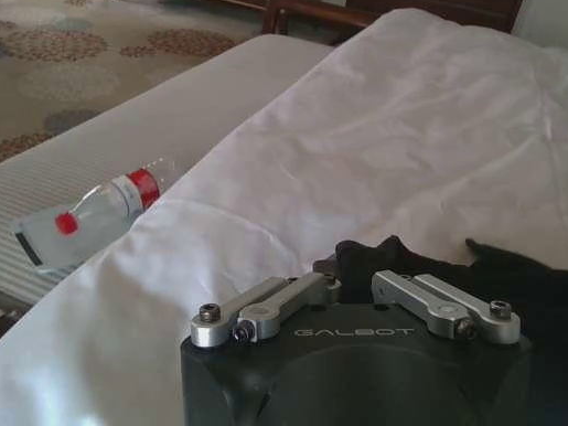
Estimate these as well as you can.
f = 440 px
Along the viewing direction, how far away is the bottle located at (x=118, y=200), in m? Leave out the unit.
0.669

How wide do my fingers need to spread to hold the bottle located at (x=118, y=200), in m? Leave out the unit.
0.064

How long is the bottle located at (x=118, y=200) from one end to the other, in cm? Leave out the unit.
20.0

